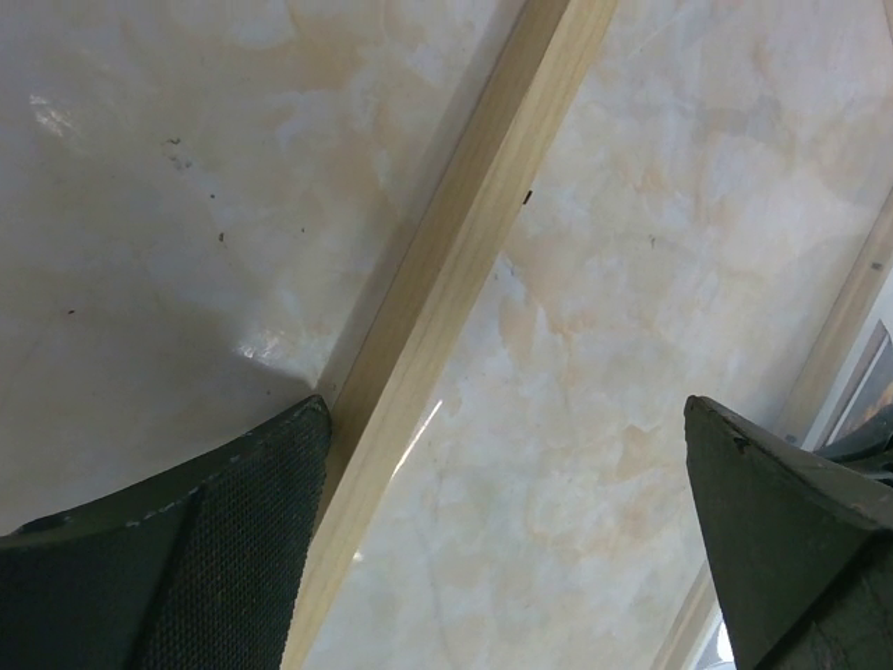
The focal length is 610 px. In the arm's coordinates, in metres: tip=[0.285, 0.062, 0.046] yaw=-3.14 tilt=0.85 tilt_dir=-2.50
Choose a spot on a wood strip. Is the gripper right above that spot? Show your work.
Wood strip: pixel (553, 45)
Where the gripper would land: (447, 378)
Error right in the image ≈ 0.033 m
Error up in the image ≈ 0.085 m
Image right, in the arm's axes = (cos(yaw), sin(yaw)) = (cos(-3.14), sin(-3.14)) = (-1.000, -0.002)
Image up, in the arm's axes = (-sin(yaw), cos(yaw)) = (0.002, -1.000)
Move = error right × image right + error up × image up = 0.033 × (-1.000, -0.002) + 0.085 × (0.002, -1.000) = (-0.033, -0.085) m
Target = tip + move = (0.285, 0.062) + (-0.033, -0.085) = (0.252, -0.023) m
Distance to move = √((-0.033)² + (-0.085)²) = 0.091 m
Lined up (within 0.02 m)? 0.091 ≥ 0.02, so no
